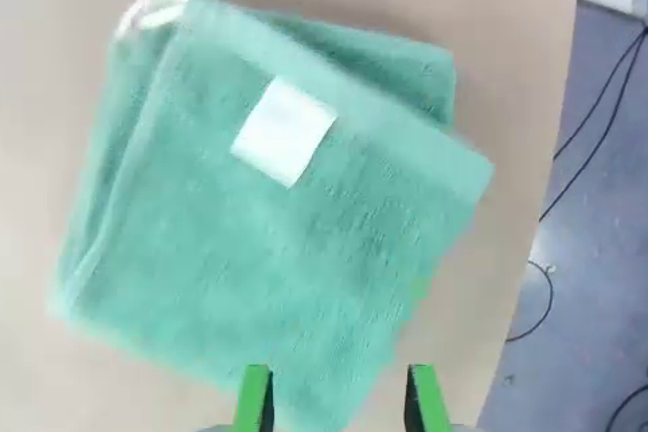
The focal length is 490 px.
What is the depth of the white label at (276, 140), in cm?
19.6
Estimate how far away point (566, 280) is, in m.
1.166
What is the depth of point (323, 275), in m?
0.206
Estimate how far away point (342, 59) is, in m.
0.208
